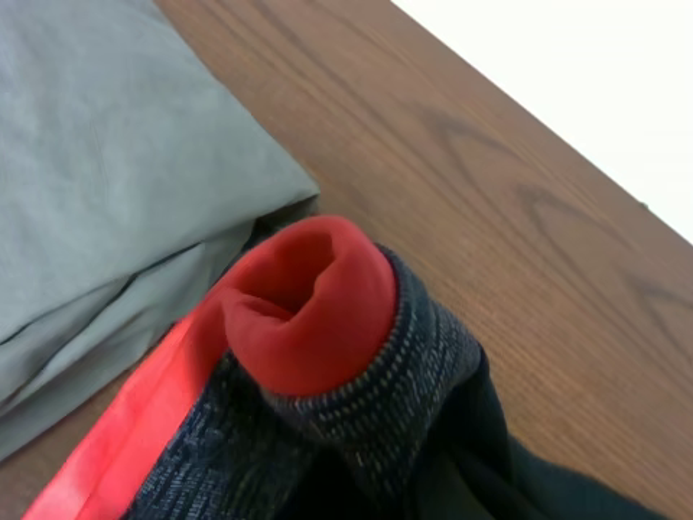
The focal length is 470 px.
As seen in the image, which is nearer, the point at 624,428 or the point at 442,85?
the point at 624,428

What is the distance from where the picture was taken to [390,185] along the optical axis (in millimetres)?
295

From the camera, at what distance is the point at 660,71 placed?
0.330 metres

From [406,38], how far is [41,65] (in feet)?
0.972

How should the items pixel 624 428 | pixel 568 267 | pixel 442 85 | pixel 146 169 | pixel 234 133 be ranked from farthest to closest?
pixel 442 85 → pixel 568 267 → pixel 624 428 → pixel 234 133 → pixel 146 169

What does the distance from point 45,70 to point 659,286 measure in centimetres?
40.4

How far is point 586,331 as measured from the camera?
11.77 inches

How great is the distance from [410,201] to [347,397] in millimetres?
237

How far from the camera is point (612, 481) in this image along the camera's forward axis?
25.1cm

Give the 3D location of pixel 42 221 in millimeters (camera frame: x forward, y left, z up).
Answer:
(132, 83, 10)

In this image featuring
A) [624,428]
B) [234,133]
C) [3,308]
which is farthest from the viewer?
[624,428]

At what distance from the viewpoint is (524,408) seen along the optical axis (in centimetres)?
25.3

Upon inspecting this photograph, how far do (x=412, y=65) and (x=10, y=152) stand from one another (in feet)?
0.977

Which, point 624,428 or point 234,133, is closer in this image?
point 234,133

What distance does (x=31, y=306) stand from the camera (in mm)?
122

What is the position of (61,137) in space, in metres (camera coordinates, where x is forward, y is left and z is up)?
(0.145, 0.086, 0.037)

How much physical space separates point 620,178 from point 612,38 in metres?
0.119

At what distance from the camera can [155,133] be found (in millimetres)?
162

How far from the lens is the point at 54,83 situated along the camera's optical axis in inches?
5.97

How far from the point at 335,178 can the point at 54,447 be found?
187 millimetres

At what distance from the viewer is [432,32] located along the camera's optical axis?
39.9 centimetres

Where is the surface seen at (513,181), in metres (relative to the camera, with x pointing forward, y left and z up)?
(0.344, -0.125, 0.059)
